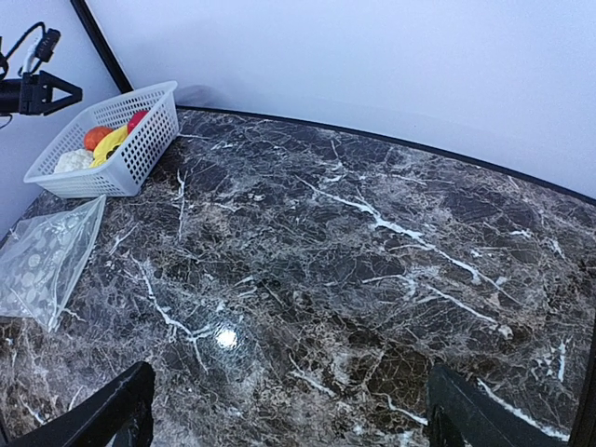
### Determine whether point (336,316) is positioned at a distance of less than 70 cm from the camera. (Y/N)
Y

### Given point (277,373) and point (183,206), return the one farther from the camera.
Point (183,206)

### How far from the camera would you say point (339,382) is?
~26.6 cm

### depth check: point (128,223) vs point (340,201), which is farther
Point (128,223)

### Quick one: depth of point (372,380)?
~25.9 cm

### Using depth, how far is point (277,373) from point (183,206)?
~29.6 cm

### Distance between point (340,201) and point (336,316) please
~15.3 cm

